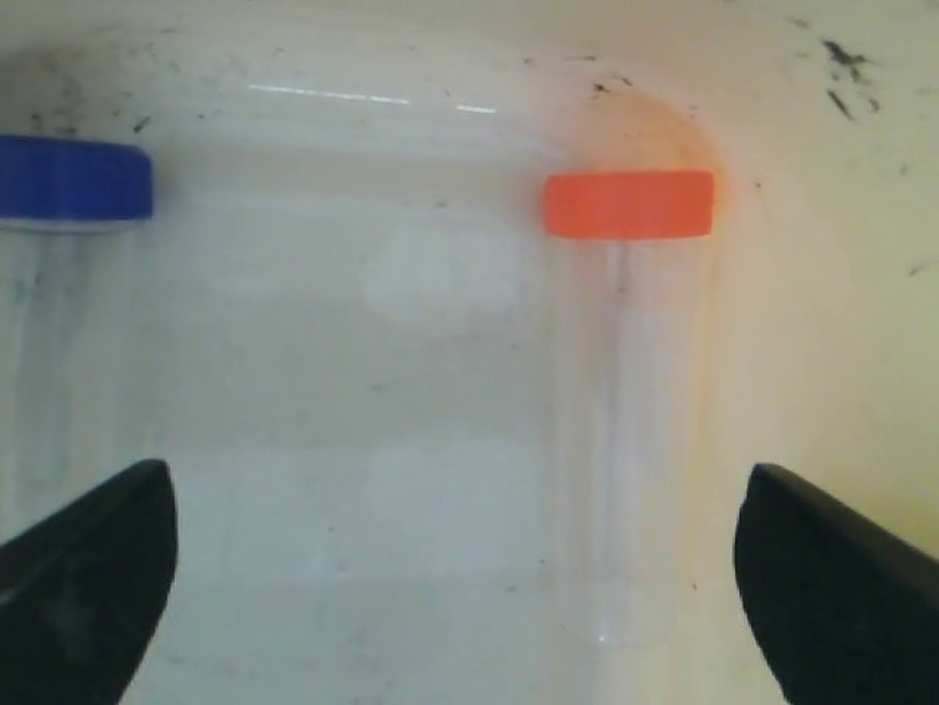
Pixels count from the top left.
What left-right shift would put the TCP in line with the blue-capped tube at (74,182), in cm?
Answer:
left by 7.1 cm
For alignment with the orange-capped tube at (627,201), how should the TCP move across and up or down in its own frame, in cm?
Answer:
right by 3.5 cm; up by 4.2 cm
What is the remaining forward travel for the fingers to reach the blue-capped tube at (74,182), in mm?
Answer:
32 mm
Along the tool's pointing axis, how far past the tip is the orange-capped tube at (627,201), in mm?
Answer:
50 mm
